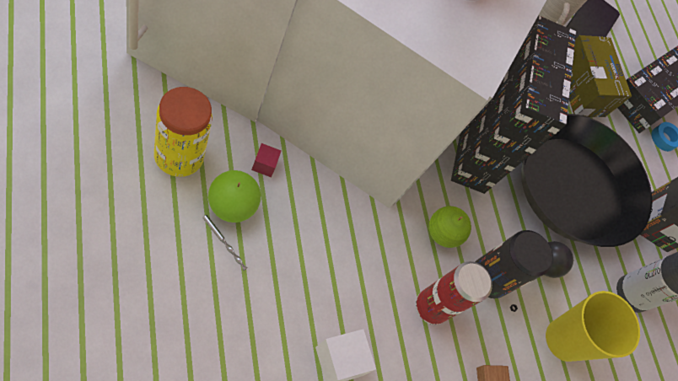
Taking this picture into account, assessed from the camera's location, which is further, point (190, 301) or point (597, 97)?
point (597, 97)

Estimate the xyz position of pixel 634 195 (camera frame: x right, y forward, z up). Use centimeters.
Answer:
(49.9, 110.5, -0.9)

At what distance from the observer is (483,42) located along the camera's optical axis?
753mm

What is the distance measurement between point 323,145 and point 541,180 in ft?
1.276

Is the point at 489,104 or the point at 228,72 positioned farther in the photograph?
the point at 489,104

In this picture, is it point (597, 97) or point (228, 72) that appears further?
point (597, 97)

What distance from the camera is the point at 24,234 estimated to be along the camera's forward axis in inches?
32.30

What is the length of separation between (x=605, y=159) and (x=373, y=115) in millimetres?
521

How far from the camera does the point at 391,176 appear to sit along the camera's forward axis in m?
0.920

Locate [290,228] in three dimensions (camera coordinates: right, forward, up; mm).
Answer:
(-69, 927, -55)

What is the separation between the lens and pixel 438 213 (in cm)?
95.7

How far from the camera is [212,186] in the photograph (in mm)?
867

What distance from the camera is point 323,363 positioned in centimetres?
84.7

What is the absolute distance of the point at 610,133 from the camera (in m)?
1.124

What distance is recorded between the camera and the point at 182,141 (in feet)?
2.671

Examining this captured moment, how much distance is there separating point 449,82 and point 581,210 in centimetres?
48.0

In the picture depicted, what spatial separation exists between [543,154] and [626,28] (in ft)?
1.319
